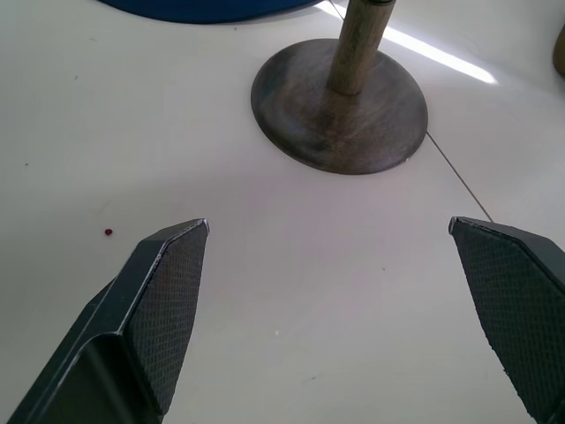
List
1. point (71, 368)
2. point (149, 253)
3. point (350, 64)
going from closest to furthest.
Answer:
1. point (71, 368)
2. point (149, 253)
3. point (350, 64)

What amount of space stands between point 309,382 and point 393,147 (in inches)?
7.35

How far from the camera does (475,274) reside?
91 mm

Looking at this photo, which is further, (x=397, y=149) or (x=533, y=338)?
(x=397, y=149)

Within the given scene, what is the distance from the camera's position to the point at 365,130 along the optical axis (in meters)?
0.278

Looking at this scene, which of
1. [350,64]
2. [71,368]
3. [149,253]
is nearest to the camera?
[71,368]

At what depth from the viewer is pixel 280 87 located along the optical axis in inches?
11.56

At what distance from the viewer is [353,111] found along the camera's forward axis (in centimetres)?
28.2

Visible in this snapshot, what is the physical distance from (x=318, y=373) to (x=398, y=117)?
0.210 m

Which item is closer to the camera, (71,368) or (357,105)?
(71,368)

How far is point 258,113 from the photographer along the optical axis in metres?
0.281

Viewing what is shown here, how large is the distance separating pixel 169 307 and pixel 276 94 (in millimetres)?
248

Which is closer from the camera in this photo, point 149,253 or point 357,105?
point 149,253

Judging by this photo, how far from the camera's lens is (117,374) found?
6.0 centimetres

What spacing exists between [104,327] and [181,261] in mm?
26

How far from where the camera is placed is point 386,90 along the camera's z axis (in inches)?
11.71

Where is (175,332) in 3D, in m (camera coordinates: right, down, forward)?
(-0.022, 0.026, 0.075)

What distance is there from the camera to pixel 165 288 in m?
0.072

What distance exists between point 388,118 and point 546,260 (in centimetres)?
23.7

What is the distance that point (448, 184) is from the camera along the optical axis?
0.909 feet

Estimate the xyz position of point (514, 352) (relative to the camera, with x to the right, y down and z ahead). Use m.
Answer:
(0.051, 0.031, 0.075)

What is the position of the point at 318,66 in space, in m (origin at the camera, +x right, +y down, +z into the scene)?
(0.035, -0.127, 0.305)
